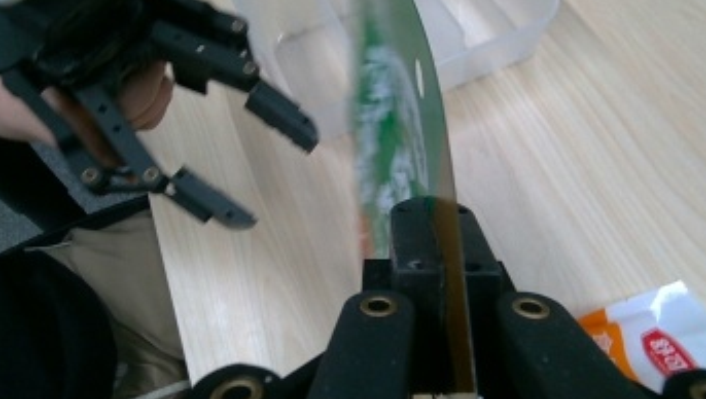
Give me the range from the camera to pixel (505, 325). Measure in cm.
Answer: 6.5
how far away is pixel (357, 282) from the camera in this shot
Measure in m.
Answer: 0.313
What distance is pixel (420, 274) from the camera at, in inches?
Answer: 3.1
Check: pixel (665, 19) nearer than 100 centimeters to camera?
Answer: Yes
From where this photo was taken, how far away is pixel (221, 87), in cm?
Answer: 40.4
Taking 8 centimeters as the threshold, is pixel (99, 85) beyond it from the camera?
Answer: Yes
